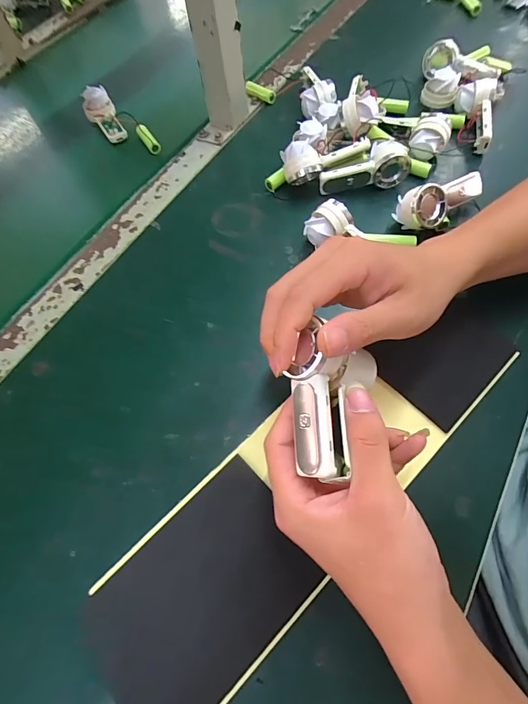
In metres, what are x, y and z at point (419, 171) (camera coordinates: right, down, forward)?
(0.167, -0.194, 0.390)

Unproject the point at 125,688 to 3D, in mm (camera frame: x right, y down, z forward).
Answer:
(-87, 210, 226)

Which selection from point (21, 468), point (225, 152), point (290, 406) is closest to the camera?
point (290, 406)

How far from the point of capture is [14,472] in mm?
291

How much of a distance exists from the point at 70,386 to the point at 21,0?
82.7cm

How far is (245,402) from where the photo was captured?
0.987ft

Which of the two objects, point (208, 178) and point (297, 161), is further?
point (208, 178)

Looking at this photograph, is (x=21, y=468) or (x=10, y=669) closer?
(x=10, y=669)

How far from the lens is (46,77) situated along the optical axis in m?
0.638

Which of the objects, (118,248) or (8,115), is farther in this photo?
(8,115)

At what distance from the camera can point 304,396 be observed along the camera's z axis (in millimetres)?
212

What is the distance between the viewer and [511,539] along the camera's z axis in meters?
0.308

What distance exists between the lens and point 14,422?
30.8 cm

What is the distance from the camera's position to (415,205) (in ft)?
1.110

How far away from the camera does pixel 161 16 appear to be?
1.037 m

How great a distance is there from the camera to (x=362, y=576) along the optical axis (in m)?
0.178

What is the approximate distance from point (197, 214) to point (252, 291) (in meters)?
0.121

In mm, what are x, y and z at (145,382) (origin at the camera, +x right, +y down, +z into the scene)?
(-103, 27, 317)

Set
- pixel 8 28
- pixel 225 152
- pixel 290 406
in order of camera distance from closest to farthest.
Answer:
pixel 290 406
pixel 225 152
pixel 8 28

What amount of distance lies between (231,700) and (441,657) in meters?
0.138

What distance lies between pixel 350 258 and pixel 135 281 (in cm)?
23.6

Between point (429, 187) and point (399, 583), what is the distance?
0.319m

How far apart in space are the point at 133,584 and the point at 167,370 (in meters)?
0.160
